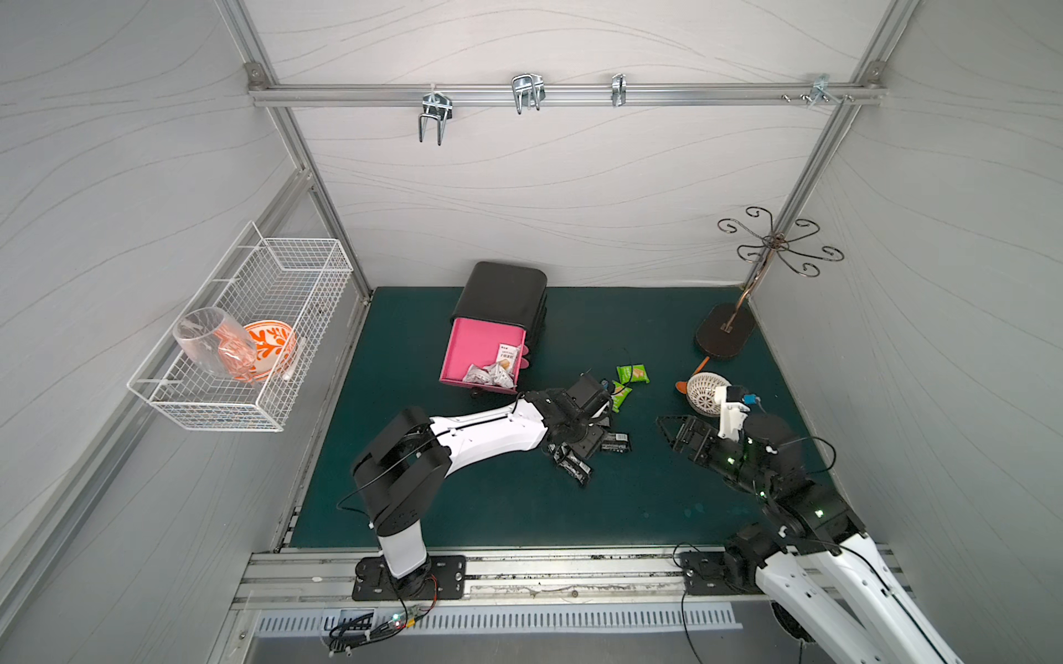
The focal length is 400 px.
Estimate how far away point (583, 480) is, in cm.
85.7
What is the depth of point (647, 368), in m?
1.054
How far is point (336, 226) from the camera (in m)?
1.062
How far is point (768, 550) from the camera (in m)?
0.655
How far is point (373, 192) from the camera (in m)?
1.014
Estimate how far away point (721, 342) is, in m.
1.107
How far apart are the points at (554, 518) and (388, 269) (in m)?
0.845
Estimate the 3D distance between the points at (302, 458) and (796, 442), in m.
1.004
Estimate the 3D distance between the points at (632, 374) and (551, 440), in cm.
45.7
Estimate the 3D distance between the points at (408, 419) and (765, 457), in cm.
47.4
